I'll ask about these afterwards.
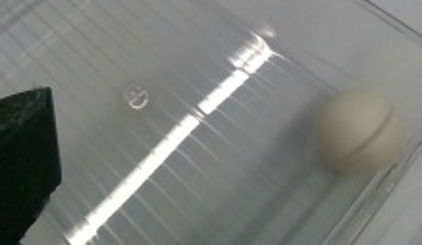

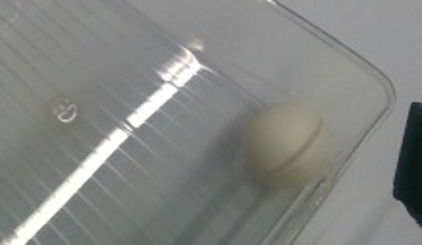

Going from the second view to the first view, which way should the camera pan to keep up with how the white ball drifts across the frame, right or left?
Right
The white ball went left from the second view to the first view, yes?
No
